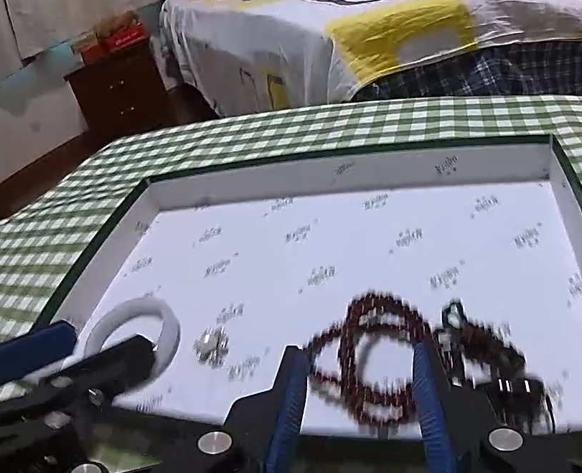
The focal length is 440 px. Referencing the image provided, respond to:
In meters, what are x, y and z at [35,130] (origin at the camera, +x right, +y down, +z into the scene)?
(-1.557, -0.631, 2.274)

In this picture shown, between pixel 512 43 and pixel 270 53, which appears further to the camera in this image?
pixel 270 53

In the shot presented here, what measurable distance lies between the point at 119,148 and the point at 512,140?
1.824 feet

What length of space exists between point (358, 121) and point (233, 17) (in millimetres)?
583

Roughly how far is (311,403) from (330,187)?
0.18m

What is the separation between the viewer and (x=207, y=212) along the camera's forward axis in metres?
0.36

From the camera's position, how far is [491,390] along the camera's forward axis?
16.4cm

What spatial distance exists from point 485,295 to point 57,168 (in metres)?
2.60

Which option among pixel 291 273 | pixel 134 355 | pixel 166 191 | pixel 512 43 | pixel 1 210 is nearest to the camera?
pixel 134 355

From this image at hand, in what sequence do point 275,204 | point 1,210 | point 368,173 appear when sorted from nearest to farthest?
point 368,173 → point 275,204 → point 1,210

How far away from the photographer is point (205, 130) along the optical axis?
0.58 metres

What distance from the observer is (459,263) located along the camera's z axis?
0.24m

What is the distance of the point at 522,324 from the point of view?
0.19 metres

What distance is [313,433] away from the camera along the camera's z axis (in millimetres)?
149

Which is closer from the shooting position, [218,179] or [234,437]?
[234,437]

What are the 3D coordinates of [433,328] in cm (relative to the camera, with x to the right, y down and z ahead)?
(7.1, 4.6, 20.9)

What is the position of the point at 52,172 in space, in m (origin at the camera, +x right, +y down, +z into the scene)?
(-1.406, -0.372, 2.290)

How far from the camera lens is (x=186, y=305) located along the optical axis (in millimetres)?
281

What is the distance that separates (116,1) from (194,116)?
82.8cm

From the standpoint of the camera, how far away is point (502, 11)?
0.55m

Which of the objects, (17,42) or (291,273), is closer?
(291,273)

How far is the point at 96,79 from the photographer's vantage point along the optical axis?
196.8cm

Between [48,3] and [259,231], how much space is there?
7.769ft
